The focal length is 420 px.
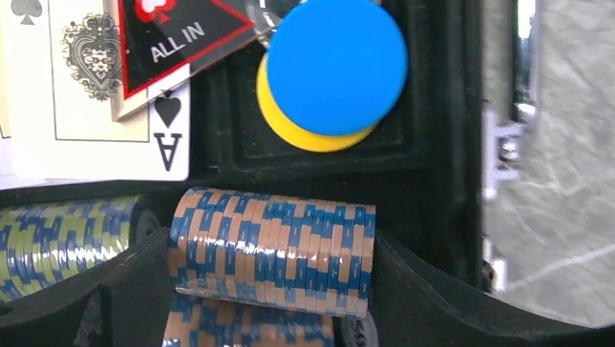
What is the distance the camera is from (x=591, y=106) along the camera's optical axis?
175mm

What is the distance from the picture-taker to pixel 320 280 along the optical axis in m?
0.124

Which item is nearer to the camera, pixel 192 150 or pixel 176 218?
pixel 176 218

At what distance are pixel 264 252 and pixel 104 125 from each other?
0.078 meters

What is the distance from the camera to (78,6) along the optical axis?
14.1cm

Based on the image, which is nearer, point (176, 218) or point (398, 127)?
point (176, 218)

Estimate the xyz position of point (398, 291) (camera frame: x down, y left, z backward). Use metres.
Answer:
(0.031, -0.024, -0.108)

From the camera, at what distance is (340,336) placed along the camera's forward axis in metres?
0.171

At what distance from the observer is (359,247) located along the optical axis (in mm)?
126

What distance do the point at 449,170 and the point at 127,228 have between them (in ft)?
0.371

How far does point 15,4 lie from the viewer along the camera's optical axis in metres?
0.140

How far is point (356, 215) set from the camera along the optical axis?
134 millimetres

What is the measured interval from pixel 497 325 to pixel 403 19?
0.116m

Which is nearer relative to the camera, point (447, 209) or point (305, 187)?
point (447, 209)

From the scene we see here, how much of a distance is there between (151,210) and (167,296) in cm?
3.9

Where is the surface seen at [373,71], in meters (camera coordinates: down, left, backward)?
(-0.036, -0.023, -0.150)

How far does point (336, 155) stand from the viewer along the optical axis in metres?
0.165

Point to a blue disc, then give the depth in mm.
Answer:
(338, 64), 148 mm
